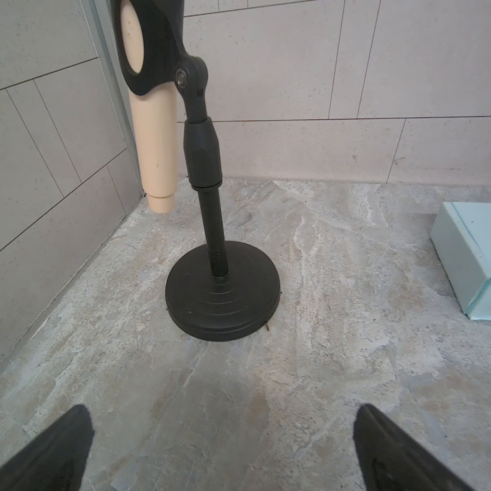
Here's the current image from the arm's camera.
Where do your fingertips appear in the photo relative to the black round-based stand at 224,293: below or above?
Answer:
In the photo, the fingertips are below the black round-based stand at 224,293.
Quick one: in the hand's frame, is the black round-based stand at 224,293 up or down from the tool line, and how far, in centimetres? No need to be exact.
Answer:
Go 5 centimetres down.
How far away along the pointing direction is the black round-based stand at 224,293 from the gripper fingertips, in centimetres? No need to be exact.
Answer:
Still 15 centimetres.
